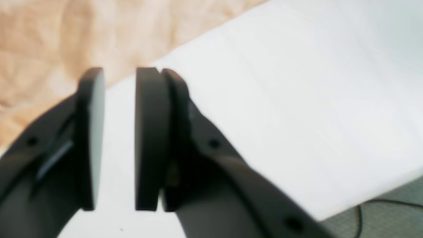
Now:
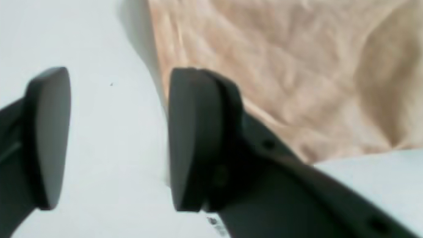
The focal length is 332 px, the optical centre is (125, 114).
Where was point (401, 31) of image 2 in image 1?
[79, 4]
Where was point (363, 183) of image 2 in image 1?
hidden
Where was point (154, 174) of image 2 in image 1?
out of view
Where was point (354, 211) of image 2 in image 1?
on the gripper
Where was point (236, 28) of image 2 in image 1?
out of view
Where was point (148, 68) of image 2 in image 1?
out of view
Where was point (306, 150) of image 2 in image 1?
[19, 120]
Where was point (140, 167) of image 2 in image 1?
out of view
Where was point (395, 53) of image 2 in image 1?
[81, 21]
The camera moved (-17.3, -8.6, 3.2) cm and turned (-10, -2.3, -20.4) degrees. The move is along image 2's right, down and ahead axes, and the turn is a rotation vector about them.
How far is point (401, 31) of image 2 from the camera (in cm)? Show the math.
In image 1: (79, 4)
Lens distortion: too large to triangulate
Depth ≈ 22.7 cm
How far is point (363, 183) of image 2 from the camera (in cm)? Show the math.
In image 1: hidden, so can't triangulate
Depth ≈ 20.9 cm
